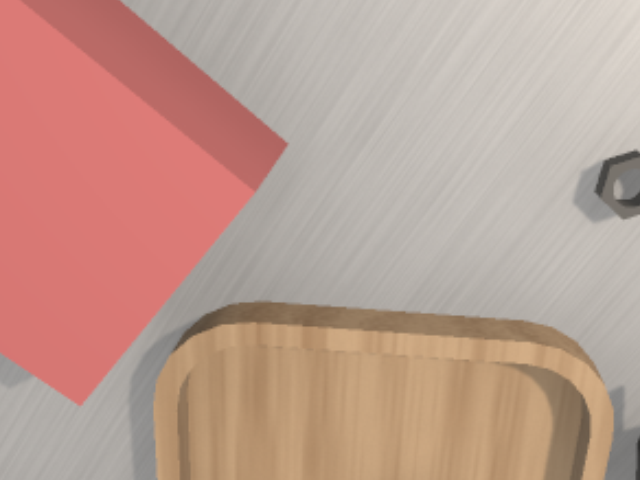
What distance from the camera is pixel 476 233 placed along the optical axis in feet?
0.62

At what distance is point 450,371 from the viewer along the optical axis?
197mm

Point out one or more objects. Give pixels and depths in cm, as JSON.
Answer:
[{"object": "block", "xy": [36, 163], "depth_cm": 14.8}, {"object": "tray", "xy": [343, 448], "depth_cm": 20.7}]

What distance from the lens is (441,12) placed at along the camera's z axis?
0.580ft

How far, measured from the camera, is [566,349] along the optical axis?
0.18 m

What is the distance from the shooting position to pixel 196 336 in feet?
0.62
